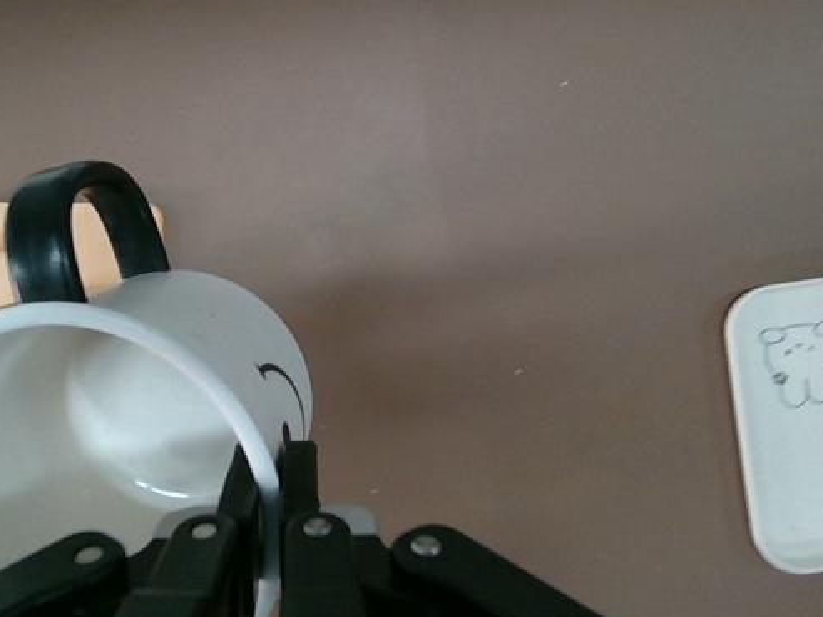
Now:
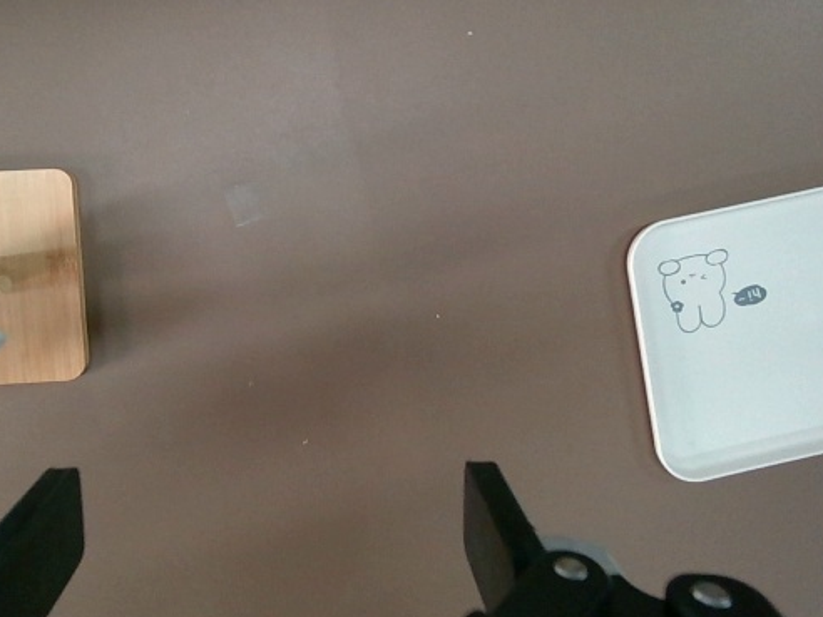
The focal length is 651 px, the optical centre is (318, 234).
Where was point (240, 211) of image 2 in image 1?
[322, 253]
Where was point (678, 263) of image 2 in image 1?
[782, 332]
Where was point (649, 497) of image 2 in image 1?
[744, 583]
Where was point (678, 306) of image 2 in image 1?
[781, 378]
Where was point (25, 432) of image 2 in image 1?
hidden
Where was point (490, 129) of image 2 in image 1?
[583, 182]
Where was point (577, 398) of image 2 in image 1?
[665, 468]
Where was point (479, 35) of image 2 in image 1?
[574, 87]
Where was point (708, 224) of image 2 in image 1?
[819, 293]
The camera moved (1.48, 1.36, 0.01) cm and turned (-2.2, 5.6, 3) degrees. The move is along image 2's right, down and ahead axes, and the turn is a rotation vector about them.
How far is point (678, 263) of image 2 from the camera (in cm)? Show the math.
Match in image 1: (782, 332)
Lens distortion: small
With the camera's turn undone = (782, 332) rotated by (2.2, -5.6, -3) degrees = (694, 280)
Disparity in y = 280 - 263 = 17 px
Pixels from centre = 280 - 234 = 46 px
Depth = (focal length * move down - pixels from centre * move ahead) / disparity = (651 * 1.36 - 46 * 0.01) / 17 = (885.36 - 0.46) / 17 = 884.9 / 17 = 52.1 cm
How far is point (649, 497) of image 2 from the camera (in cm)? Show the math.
Match in image 1: (744, 583)
Lens distortion: small
With the camera's turn undone = (744, 583) rotated by (2.2, -5.6, -3) degrees = (667, 514)
Disparity in x = 667 - 649 = 18 px
Pixels from centre = 667 - 318 = 349 px
Depth = (focal length * move right - pixels from centre * move ahead) / disparity = (651 * 1.48 - 349 * 0.01) / 18 = (963.48 - 3.49) / 18 = 959.99 / 18 = 53.3 cm
